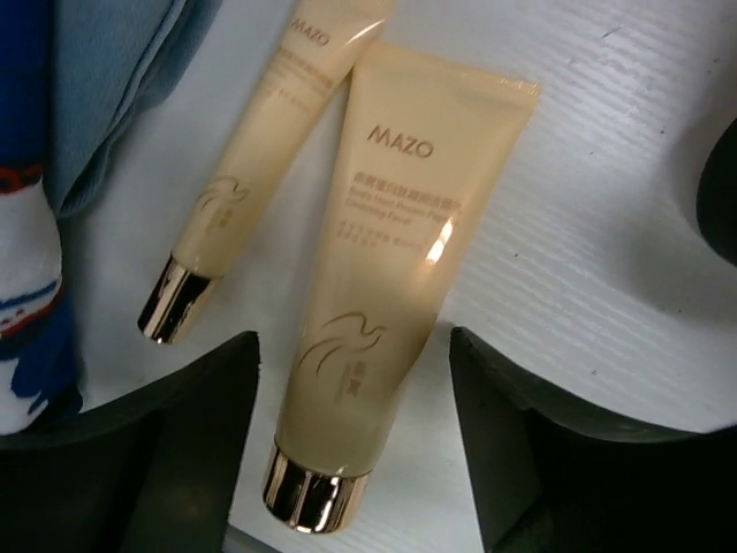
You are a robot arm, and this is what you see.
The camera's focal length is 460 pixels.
The thinner tube at (259, 173) sits 13.3 centimeters from the camera.
The table at (622, 229) appears at a camera distance of 13.6 centimeters.
Seen from the camera, the larger cream tube at (392, 265) lies at a depth of 12.6 centimeters.
